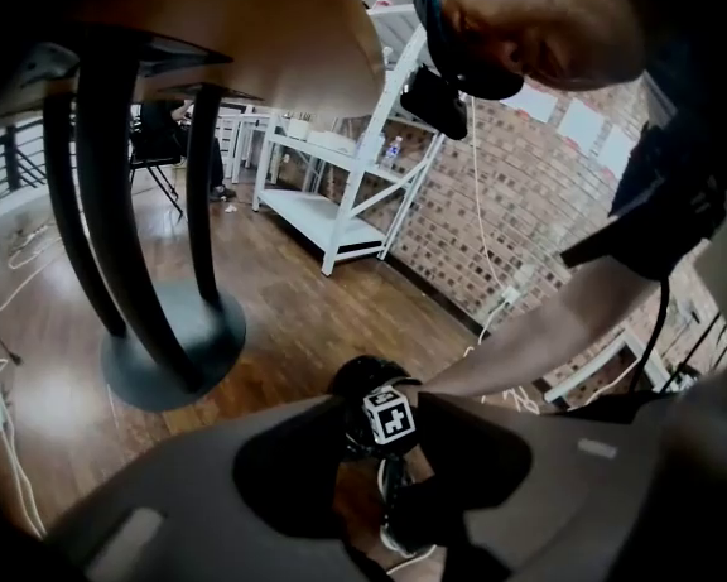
how far the spot at pixel (354, 190) from the white shelf rack seen at (340, 208)
No need to be exact.
approx. 11 cm

From this vantage point, how far off is the spot at pixel (261, 283)? No need to be exact.
approx. 86 cm

Looking at this photo, is the spot at pixel (424, 316) or the white shelf rack seen at (340, 208) farther from where the picture was taken?
the spot at pixel (424, 316)

